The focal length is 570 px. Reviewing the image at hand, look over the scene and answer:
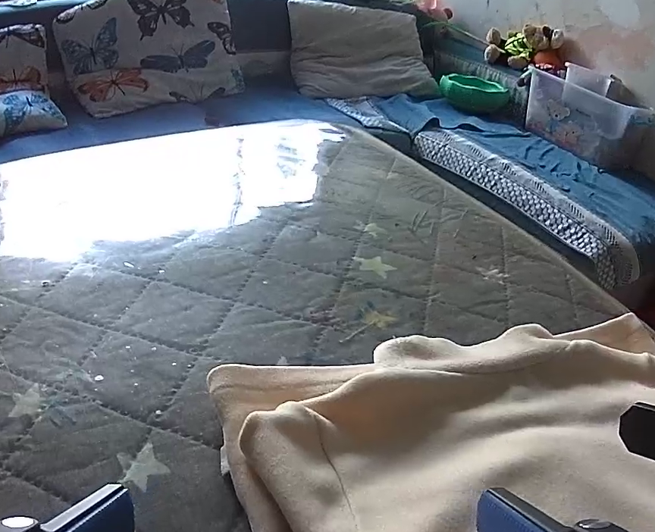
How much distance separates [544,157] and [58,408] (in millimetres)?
1741

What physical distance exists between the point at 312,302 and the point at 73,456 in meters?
0.168

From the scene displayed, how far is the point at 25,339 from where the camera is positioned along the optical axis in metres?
0.272

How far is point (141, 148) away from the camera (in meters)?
0.518

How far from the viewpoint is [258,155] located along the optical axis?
529 millimetres

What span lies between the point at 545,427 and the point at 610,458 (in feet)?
0.114

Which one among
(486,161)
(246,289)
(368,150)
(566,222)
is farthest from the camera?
(486,161)

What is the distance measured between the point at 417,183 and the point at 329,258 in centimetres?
17.7

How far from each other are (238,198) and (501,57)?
2034 mm

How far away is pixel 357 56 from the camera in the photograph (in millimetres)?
2103

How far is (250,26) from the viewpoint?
197.7 cm

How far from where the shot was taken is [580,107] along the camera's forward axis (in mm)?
1747

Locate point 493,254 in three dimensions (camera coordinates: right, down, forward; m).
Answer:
(0.128, -0.011, 0.425)

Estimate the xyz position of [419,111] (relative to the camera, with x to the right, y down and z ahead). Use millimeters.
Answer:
(313, -536, 1860)

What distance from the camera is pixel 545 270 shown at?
0.412 m

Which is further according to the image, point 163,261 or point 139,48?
point 139,48

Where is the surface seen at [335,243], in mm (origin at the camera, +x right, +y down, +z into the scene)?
(6, -16, 399)

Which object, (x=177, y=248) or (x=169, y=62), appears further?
(x=169, y=62)

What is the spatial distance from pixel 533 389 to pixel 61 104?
5.832 feet

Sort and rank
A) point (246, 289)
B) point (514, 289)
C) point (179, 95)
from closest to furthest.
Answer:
1. point (246, 289)
2. point (514, 289)
3. point (179, 95)

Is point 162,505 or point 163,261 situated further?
point 163,261

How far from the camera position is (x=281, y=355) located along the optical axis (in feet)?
0.950

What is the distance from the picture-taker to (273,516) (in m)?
0.185
